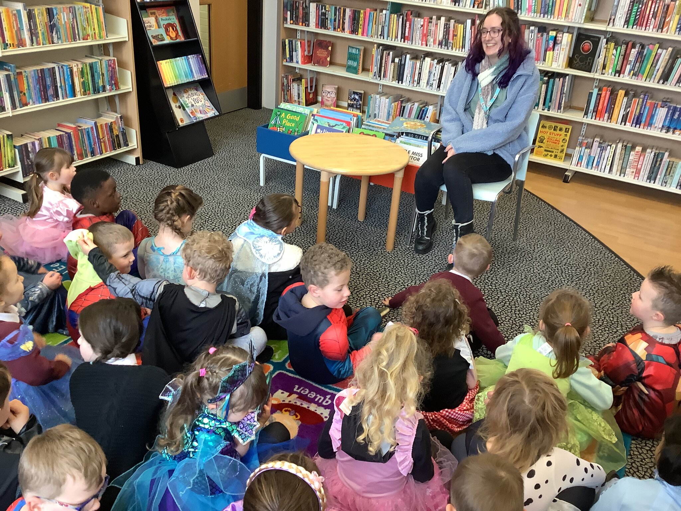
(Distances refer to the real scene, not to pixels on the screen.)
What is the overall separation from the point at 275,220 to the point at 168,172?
2117 mm

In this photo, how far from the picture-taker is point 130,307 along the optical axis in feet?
5.54

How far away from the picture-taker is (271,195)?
2494 millimetres

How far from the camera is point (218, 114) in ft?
15.2

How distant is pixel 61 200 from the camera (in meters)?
2.72

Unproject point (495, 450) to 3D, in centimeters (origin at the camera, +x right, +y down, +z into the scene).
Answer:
(41, 52, 147)

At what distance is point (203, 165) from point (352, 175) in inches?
67.6

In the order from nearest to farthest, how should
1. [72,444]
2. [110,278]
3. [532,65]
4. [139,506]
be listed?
1. [72,444]
2. [139,506]
3. [110,278]
4. [532,65]

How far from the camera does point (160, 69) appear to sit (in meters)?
4.14

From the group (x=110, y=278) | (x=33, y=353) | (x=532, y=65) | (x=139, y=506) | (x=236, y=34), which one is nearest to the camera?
(x=139, y=506)

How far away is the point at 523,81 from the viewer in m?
3.24

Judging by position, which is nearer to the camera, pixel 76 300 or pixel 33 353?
pixel 33 353

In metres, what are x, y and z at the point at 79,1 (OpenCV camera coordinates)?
(-1.82, -1.77, 3.84)

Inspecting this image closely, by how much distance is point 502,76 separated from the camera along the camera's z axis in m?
3.30

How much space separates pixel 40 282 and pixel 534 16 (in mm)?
3931

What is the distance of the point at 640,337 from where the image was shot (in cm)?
207

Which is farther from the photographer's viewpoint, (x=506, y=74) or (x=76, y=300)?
(x=506, y=74)

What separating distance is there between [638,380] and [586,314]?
15.3 inches

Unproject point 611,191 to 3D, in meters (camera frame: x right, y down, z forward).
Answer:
(2.24, -0.53, 4.55)

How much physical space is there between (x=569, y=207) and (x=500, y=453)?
3164 millimetres

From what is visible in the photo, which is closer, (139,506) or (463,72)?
(139,506)

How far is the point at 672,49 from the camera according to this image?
3.97 m

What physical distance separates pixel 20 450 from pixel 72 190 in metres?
1.56
